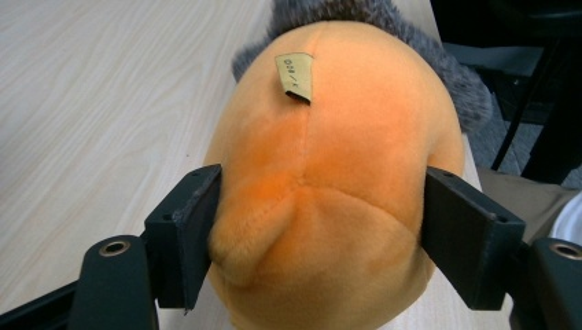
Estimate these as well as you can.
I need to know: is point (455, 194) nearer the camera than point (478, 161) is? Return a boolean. true
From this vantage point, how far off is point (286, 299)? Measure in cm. 7.5 centimeters
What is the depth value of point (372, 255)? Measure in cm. 7.5 centimeters
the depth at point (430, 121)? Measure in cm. 9.0 centimeters
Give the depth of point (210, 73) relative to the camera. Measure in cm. 28.0 centimeters
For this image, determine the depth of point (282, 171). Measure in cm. 7.6 centimeters
